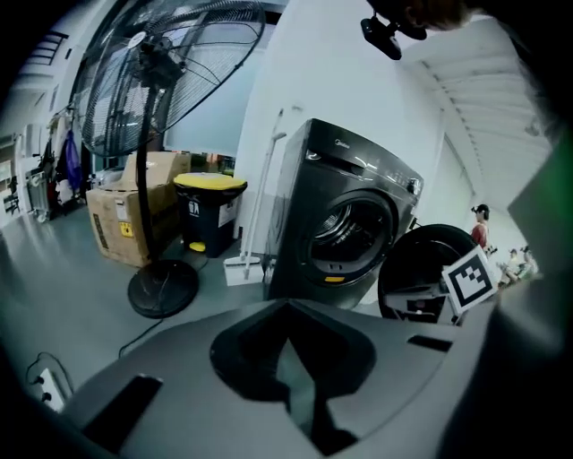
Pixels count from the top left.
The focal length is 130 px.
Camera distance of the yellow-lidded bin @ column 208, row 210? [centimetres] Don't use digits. seventy-six centimetres
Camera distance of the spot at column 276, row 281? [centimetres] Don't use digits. fifty-five centimetres
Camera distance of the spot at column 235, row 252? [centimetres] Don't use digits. one hundred six centimetres
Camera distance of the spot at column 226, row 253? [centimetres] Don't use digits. one hundred two centimetres
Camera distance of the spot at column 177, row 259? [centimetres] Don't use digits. eighty centimetres
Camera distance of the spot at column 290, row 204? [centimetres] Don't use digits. forty-one centimetres
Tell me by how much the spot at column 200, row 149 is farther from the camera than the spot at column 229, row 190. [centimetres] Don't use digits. thirty-four centimetres
